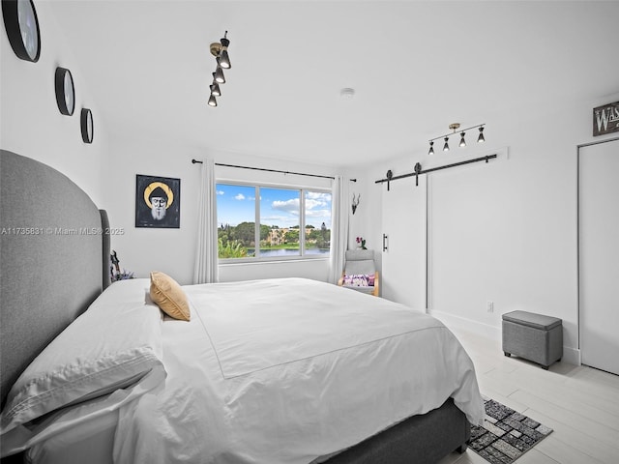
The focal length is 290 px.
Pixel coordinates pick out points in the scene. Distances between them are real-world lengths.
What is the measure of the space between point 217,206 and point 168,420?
143 inches

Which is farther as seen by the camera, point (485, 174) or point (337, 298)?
point (485, 174)

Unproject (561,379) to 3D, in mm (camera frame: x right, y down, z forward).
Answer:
(2236, 1309, 2549)

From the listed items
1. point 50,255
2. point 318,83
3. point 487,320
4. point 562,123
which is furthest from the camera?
point 487,320

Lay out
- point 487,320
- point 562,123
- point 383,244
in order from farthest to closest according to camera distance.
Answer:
1. point 383,244
2. point 487,320
3. point 562,123

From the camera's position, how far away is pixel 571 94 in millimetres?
2625

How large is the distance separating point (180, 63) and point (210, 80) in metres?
0.30

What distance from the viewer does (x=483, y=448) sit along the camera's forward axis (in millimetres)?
1753

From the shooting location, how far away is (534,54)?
6.64 ft

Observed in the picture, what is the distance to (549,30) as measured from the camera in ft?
5.87

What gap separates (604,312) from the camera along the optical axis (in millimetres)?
2678

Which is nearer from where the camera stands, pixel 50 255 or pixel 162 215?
pixel 50 255

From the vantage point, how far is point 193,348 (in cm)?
136

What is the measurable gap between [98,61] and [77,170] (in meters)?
0.82

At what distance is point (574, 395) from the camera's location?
90.4 inches

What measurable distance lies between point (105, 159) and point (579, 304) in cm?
535

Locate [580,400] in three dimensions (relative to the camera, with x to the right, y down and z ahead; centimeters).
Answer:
(210, 131, 222)

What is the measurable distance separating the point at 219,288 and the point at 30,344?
1780mm

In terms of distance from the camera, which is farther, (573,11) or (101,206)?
(101,206)

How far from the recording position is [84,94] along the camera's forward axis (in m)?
2.38

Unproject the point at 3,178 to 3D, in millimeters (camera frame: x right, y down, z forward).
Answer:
(-938, -165, 880)

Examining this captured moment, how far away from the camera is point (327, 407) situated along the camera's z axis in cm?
121

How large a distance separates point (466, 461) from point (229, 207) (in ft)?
13.4
